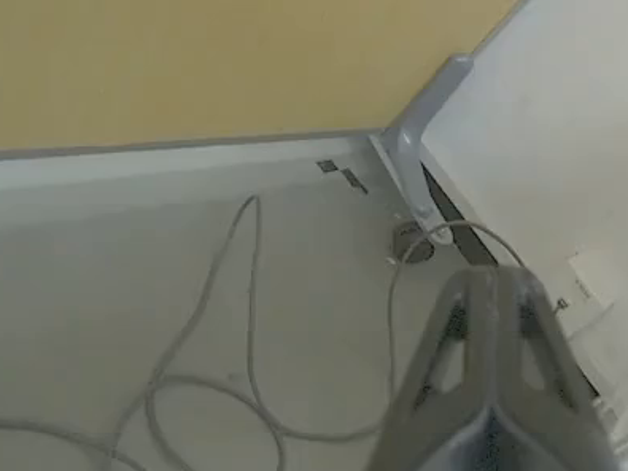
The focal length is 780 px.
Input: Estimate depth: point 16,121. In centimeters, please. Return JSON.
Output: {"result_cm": 80.9}
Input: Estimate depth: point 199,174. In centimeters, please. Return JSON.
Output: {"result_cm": 103.9}
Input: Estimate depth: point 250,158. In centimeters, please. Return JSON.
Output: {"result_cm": 109.7}
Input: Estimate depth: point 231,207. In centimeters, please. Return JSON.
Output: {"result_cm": 103.2}
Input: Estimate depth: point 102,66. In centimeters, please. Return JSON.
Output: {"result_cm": 78.9}
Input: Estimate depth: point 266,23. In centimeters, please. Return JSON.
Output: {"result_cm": 84.0}
